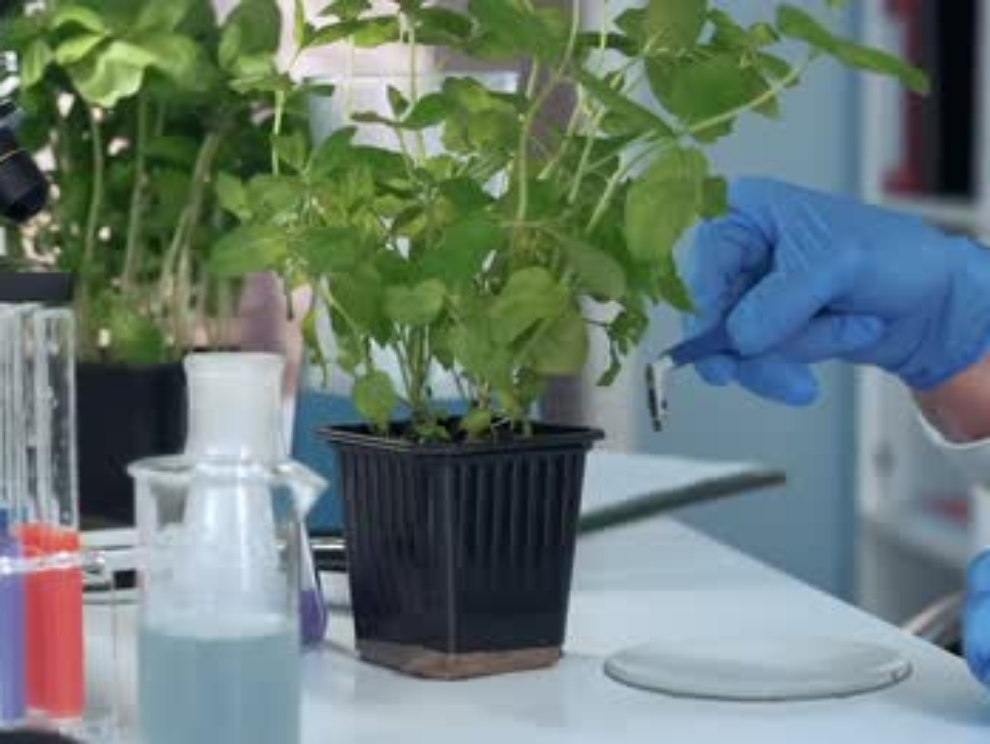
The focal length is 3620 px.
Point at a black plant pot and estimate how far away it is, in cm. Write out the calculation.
Position in the image: (460, 549)
Opposite edges: (409, 674), (506, 441)
Apparent span = sqrt((506 - 409)**2 + (674 - 441)**2) = 252 px
Actual span ~ 9.7 cm
Distance = focal length * actual span / apparent span = 3620 * 9.7 / 252 = 139.3 cm
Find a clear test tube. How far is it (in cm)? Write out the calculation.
Position in the image: (4, 521)
Opposite edges: (4, 305), (7, 722)
Apparent span = sqrt((7 - 4)**2 + (722 - 305)**2) = 417 px
Actual span ~ 14.7 cm
Distance = focal length * actual span / apparent span = 3620 * 14.7 / 417 = 127.6 cm
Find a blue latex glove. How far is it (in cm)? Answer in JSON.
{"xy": [841, 291], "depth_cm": 151.5}
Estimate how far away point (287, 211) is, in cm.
138.1
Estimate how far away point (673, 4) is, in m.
1.327
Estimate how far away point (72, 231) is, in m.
1.720
